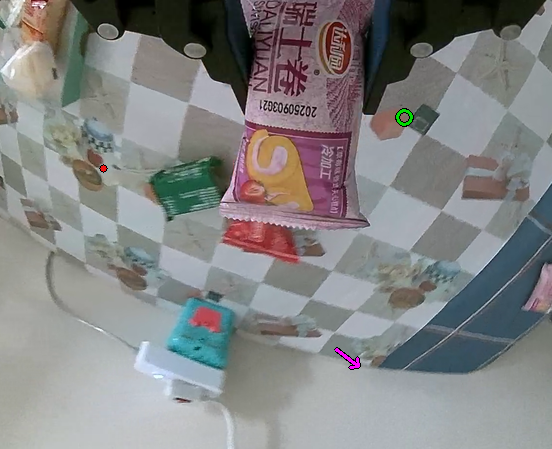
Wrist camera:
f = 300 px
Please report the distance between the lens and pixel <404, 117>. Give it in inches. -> 8.9
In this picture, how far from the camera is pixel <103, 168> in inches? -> 12.0
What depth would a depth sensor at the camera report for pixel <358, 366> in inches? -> 19.2
